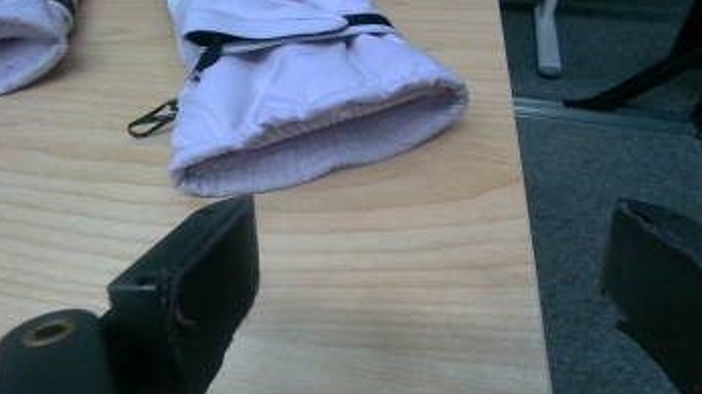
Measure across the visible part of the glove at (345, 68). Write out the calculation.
Physical size ≈ 10.2 cm
Edges: (189, 78), (440, 63)
Apparent size = √((440 − 189)² + (78 − 63)²) = 251 px
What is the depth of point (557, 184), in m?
1.08
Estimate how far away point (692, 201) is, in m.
1.05
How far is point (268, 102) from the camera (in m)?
0.16
